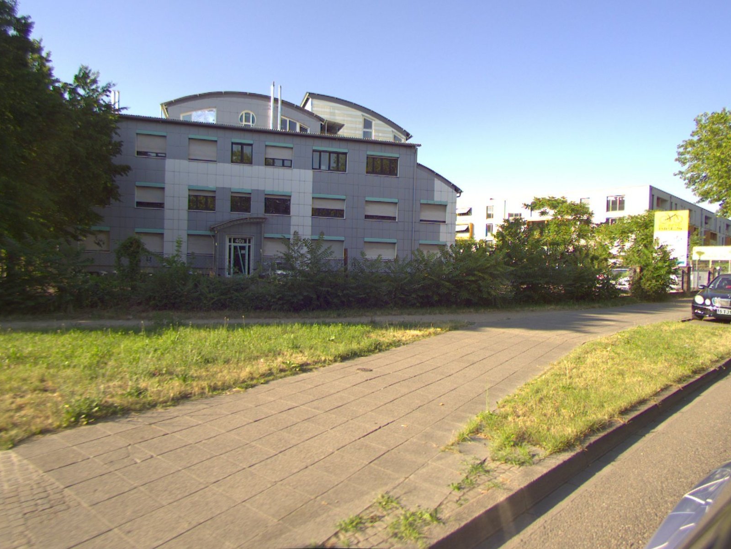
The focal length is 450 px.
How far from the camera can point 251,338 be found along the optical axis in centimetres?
722

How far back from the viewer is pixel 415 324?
9557 mm

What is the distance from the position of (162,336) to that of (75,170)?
66.0ft

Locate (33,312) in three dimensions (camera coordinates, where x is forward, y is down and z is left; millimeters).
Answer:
(10572, 900, 8129)

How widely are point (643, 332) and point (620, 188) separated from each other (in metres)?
65.9

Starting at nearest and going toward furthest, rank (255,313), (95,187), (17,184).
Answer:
(255,313), (17,184), (95,187)

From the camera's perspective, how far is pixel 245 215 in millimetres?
32095

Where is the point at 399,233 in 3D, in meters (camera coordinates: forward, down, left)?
(35.90, -3.12, -2.59)

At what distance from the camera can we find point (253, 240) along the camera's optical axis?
106 feet

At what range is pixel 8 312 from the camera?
34.0 ft

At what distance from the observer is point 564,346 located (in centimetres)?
811

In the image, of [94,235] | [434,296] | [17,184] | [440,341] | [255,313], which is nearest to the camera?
[440,341]

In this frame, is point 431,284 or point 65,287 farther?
point 431,284

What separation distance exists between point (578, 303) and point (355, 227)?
2115 centimetres

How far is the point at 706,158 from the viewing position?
39570 mm

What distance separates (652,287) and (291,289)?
16147 millimetres

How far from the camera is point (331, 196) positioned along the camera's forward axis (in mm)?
34288

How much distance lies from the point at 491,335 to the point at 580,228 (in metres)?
47.4

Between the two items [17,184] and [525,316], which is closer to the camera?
[525,316]

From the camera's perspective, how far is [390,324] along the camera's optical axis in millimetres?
9491

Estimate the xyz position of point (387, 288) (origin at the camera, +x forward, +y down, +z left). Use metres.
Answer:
(12.97, 0.39, -0.61)

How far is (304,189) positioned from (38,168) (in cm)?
1785
